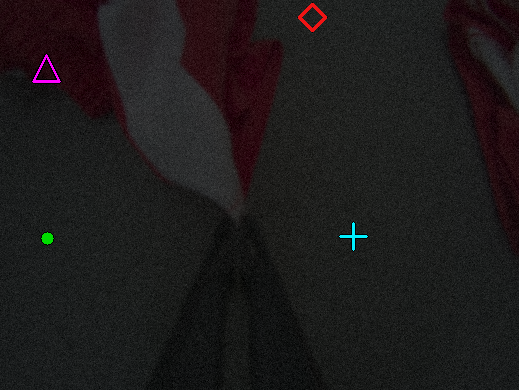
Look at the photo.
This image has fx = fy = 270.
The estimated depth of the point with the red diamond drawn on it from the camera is 7.8 in.
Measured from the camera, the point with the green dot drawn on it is 4.8 in away.
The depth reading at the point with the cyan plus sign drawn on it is 5.1 in.
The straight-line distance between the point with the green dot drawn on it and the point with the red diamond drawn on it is 8.8 in.
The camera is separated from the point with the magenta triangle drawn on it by 4.5 in.
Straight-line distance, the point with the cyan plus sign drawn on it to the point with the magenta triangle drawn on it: 6.4 in.
